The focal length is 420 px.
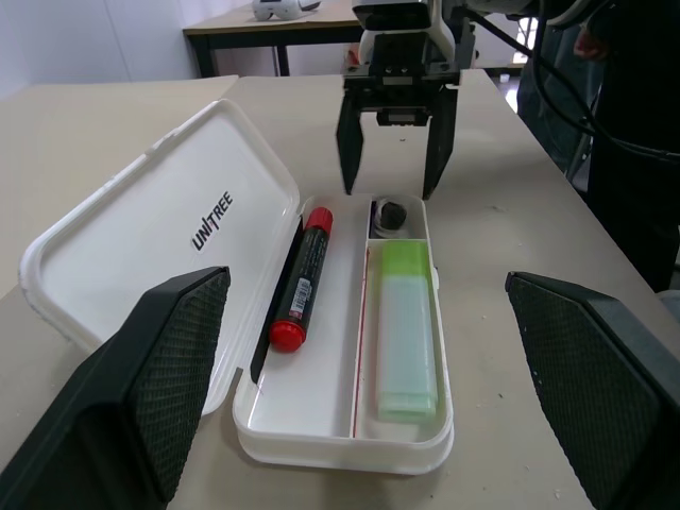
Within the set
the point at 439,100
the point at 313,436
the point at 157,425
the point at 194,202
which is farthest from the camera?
the point at 439,100

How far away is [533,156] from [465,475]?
1.063 feet

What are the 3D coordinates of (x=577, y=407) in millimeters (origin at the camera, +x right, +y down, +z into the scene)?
(42, 26, 73)

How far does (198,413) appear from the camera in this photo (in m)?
0.08

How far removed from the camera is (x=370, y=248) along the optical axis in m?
0.25

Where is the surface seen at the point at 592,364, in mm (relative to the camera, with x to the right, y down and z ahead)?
(42, 18, 69)

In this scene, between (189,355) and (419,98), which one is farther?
(419,98)

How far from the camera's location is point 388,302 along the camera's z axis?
0.685ft

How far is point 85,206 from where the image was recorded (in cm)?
14.4

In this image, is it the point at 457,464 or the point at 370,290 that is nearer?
the point at 457,464

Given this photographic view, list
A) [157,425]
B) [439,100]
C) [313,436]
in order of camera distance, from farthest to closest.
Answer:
[439,100] > [313,436] > [157,425]

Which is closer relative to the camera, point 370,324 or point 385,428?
point 385,428

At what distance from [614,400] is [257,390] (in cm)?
14.2

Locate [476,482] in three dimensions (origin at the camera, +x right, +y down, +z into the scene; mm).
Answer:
(49, 81, 148)

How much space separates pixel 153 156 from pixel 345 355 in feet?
0.41

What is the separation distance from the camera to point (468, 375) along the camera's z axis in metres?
0.19

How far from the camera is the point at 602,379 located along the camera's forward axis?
66 millimetres

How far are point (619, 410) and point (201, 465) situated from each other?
14.8 cm

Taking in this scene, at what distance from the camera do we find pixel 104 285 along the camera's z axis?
140 mm

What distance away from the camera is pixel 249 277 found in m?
0.21

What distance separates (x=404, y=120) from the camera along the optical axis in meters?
0.29
